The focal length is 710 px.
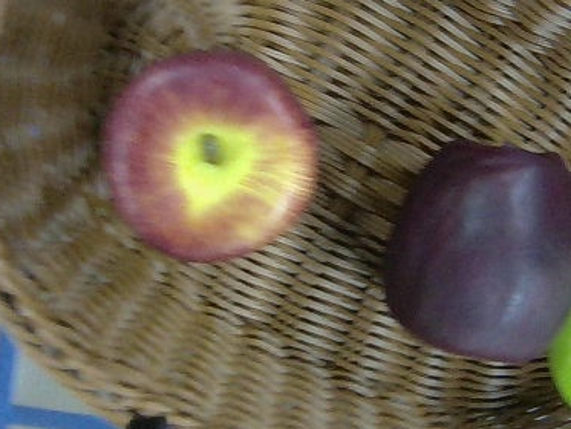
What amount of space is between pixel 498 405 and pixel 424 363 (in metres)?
0.04

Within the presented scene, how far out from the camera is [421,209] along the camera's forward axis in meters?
0.27

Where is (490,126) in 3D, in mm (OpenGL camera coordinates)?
(91, 39, -307)

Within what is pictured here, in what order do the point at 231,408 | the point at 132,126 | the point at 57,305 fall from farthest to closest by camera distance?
1. the point at 231,408
2. the point at 57,305
3. the point at 132,126

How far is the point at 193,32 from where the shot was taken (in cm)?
29.2

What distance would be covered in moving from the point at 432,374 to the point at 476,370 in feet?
0.07

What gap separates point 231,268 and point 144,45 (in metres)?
0.10

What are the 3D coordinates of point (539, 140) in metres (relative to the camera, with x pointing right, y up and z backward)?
(0.114, 0.033, -0.309)

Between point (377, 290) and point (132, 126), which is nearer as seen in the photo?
point (132, 126)

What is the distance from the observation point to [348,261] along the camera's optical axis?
320 millimetres

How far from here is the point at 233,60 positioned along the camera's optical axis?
0.24m

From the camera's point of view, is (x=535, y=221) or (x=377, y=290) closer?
(x=535, y=221)

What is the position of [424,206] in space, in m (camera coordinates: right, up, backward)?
(0.053, 0.003, -0.265)

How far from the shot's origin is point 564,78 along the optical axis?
30.4 centimetres

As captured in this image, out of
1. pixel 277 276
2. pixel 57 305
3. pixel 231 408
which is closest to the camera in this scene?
pixel 57 305

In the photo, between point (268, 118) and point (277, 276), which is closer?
point (268, 118)

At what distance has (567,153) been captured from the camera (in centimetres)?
31.1

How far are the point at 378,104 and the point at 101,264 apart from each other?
133 mm

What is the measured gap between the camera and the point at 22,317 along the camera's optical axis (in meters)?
0.26

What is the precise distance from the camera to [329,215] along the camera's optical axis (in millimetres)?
315

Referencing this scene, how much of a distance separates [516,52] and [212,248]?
160 millimetres

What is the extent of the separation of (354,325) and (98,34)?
0.17m

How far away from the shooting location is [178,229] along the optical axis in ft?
0.81
